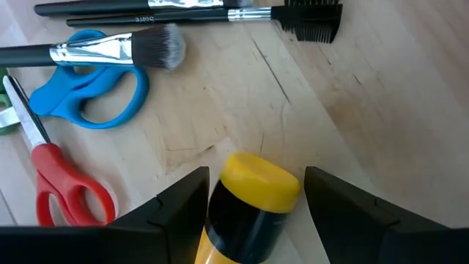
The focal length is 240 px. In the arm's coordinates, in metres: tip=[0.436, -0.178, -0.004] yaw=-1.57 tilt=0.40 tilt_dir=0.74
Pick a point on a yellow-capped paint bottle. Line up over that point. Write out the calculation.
Yellow-capped paint bottle: pixel (252, 198)
Going straight down, the gripper lands at: (258, 175)
Gap right in the image ≈ 0.001 m
Gap up in the image ≈ -0.004 m
Image right, in the arm's axes = (cos(yaw), sin(yaw)) = (cos(-1.57), sin(-1.57)) = (0.001, -1.000)
Image up, in the arm's axes = (-sin(yaw), cos(yaw)) = (1.000, 0.001)
Move = gap right × image right + gap up × image up = 0.001 × (0.001, -1.000) + (-0.004) × (1.000, 0.001) = (-0.004, -0.001) m
New position = tip + move = (0.436, -0.178) + (-0.004, -0.001) = (0.432, -0.179) m
Length of the move = √((-0.004)² + (-0.001)²) = 0.004 m
Lined up before the move (within 0.02 m)? 0.004 < 0.02, so yes
